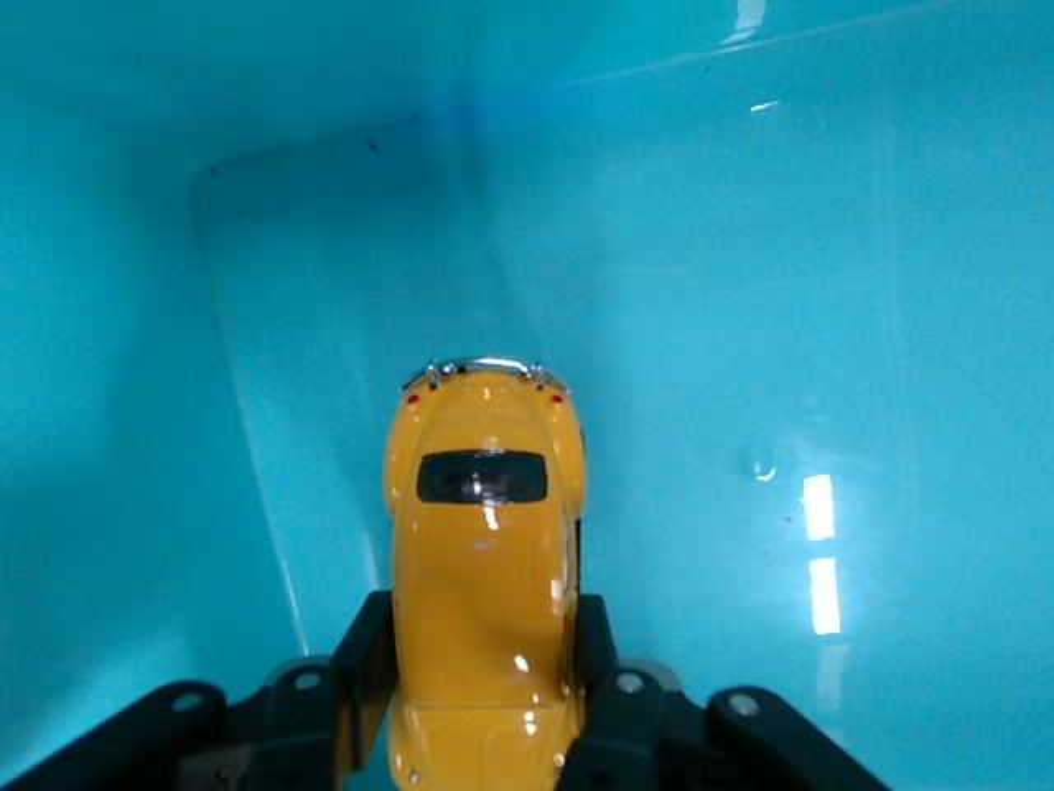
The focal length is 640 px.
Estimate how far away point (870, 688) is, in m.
0.192
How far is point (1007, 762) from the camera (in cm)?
19.2
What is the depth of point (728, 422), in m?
0.183
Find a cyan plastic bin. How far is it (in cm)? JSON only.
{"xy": [763, 221], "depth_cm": 17.3}
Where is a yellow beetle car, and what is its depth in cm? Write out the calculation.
Position in the image: (485, 460)
Edges: (394, 574), (577, 574)
Size in the image = 577 - 394 = 183 px
Real size ≈ 4.0 cm
Distance from the camera = focal length * real size / size in the image = 640 * 4.0 / 183 = 14.0 cm
